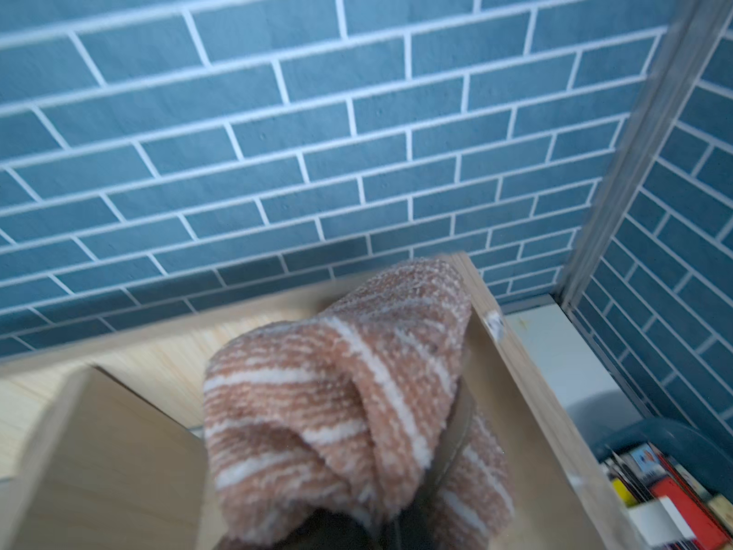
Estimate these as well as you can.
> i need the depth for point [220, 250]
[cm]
41.7
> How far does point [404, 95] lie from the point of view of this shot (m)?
0.330
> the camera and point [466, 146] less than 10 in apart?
no
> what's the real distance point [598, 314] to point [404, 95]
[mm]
510
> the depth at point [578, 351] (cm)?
52.7
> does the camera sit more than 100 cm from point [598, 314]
no
